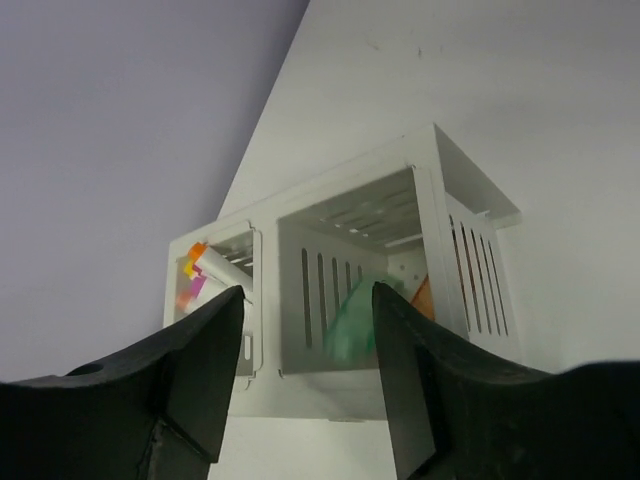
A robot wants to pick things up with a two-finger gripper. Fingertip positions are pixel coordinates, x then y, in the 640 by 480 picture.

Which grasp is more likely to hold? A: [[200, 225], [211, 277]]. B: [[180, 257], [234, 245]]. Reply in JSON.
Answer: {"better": "B", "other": "slips"}

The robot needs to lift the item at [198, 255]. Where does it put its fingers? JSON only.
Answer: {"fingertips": [[180, 259], [234, 251]]}

